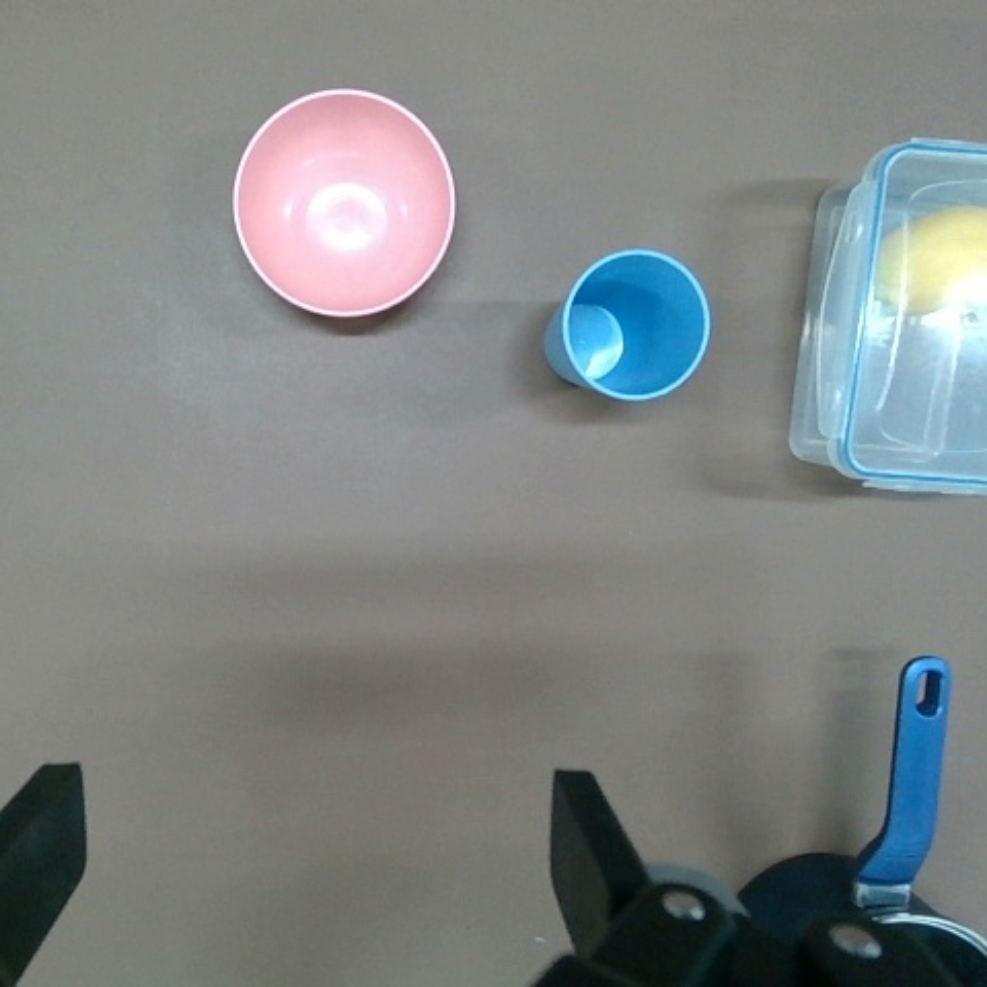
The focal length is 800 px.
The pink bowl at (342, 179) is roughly 0.14 m across.
